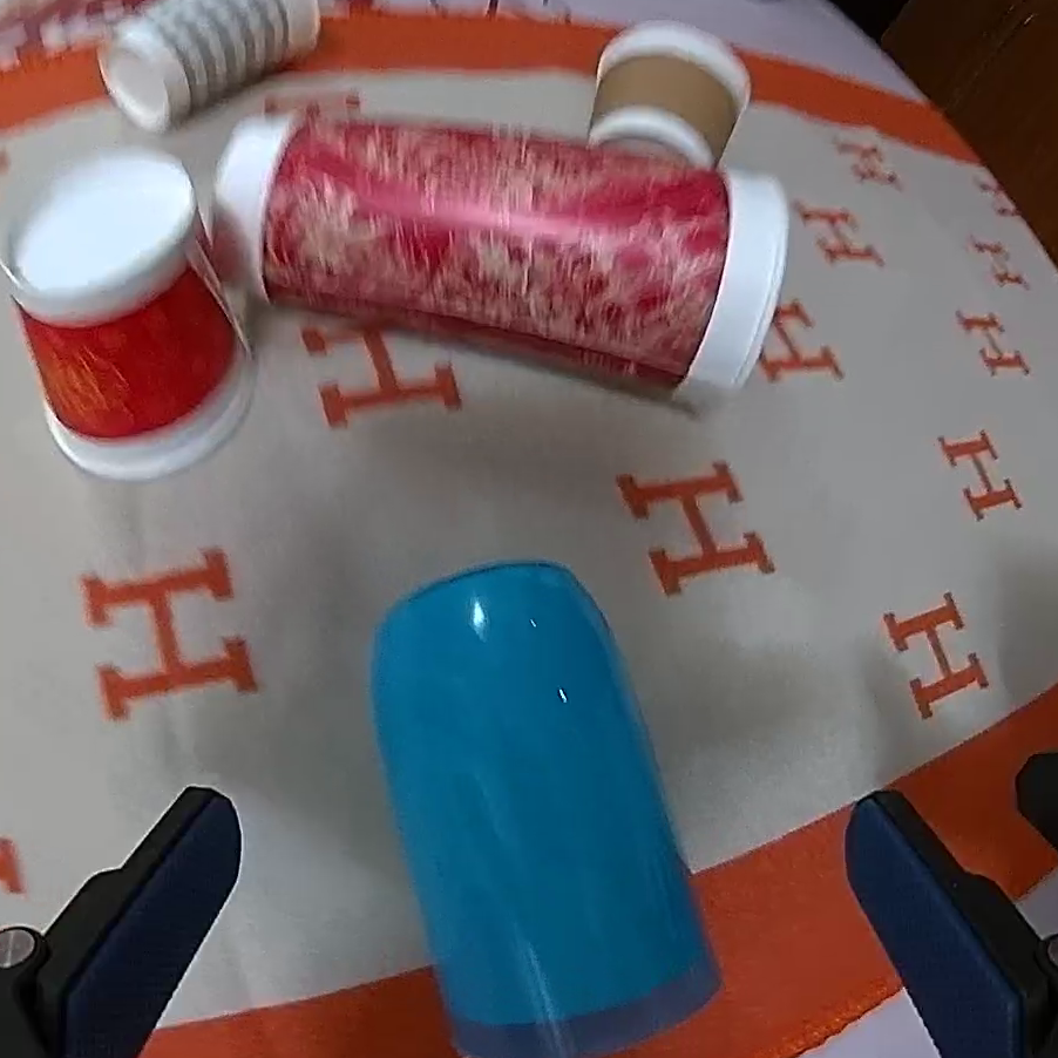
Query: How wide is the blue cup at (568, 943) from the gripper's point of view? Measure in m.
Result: Looks like 0.056 metres.
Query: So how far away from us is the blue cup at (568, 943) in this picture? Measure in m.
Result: That's 0.125 metres.
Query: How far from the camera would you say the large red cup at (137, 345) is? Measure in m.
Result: 0.155 metres.
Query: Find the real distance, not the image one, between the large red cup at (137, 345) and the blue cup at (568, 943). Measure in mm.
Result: ~170 millimetres
